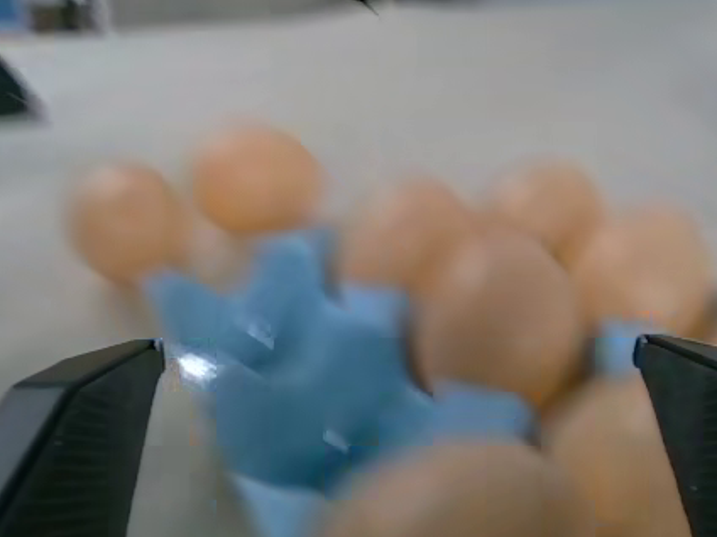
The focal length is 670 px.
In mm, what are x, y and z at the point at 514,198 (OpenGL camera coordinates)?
(53, 24, -227)

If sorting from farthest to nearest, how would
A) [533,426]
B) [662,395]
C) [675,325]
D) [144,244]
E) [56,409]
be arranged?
[144,244], [675,325], [533,426], [662,395], [56,409]

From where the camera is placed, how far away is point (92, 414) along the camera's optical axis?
0.076 metres

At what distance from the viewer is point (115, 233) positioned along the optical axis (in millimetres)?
228

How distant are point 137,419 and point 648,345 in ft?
0.248

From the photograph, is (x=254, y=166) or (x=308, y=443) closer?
(x=308, y=443)

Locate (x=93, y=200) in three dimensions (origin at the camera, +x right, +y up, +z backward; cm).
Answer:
(-9.0, 2.3, -22.9)

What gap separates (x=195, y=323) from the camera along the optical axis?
179 millimetres

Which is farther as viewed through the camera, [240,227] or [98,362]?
[240,227]

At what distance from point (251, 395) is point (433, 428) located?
0.142ft

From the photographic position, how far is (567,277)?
0.583 feet

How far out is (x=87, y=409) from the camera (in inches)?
2.92

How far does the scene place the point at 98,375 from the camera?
80mm

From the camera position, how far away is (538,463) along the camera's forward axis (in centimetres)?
11.2

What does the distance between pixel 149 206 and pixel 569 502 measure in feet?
0.570

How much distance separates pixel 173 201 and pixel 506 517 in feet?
0.574

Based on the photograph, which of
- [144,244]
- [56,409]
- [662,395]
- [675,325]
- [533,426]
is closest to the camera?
[56,409]

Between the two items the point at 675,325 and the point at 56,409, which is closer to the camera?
the point at 56,409

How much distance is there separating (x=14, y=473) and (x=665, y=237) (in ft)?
0.592

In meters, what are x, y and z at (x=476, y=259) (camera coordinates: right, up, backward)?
(0.030, 0.002, -0.173)

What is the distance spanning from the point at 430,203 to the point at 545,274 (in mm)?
48

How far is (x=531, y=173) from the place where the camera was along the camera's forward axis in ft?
0.752

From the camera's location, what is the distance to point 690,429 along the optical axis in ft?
0.282
